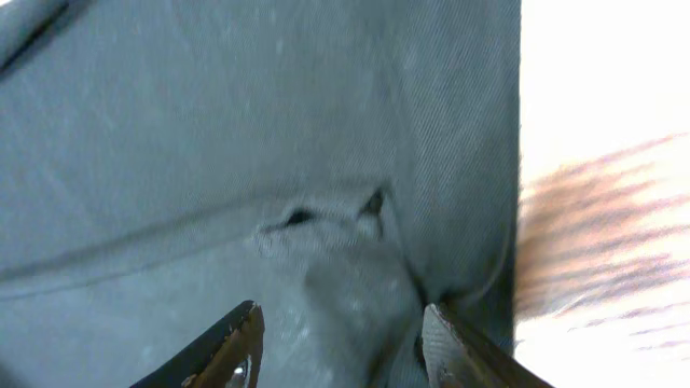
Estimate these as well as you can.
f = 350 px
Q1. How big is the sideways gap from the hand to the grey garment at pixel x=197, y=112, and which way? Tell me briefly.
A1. 62 mm left or so.

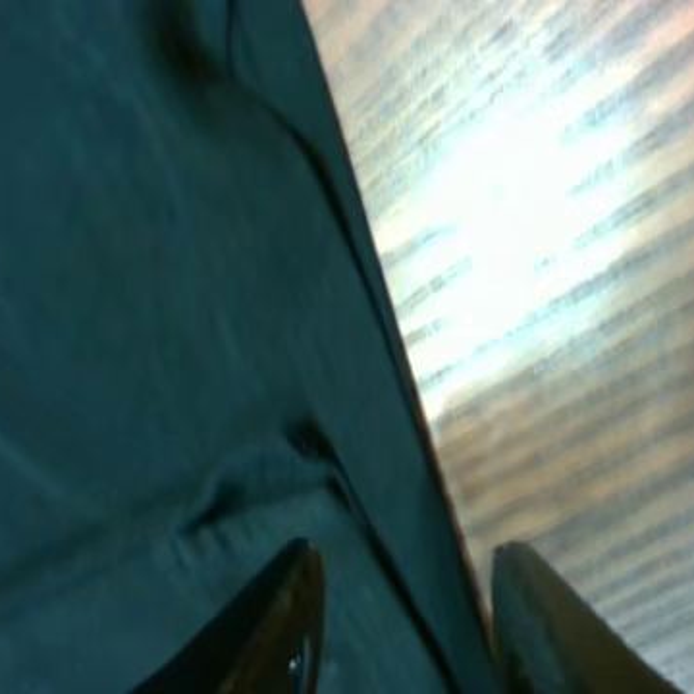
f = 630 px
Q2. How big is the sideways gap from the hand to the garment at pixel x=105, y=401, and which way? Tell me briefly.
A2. 82 mm left or so.

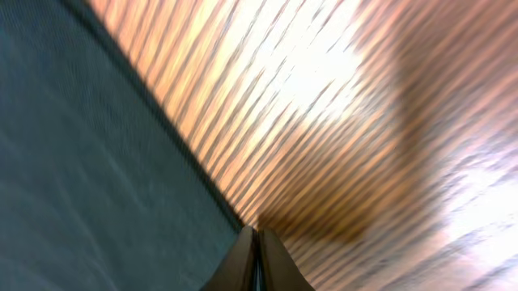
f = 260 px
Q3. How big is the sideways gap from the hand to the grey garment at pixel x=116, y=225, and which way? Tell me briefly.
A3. 76 mm left or so.

